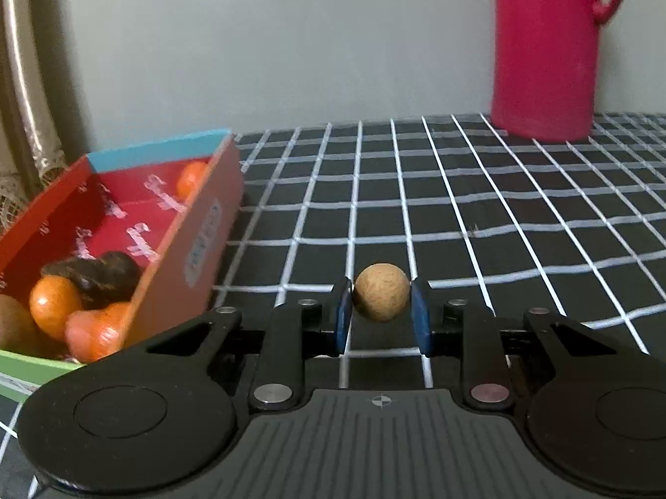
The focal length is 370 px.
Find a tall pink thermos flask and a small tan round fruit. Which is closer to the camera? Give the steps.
Tall pink thermos flask: pixel (553, 13), depth ≈ 31.4 cm
Small tan round fruit: pixel (380, 294), depth ≈ 12.8 cm
Comparison: 12.8 < 31.4
Closer: small tan round fruit
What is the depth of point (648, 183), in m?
0.29
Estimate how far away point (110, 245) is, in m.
0.24
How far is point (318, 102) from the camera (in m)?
0.48
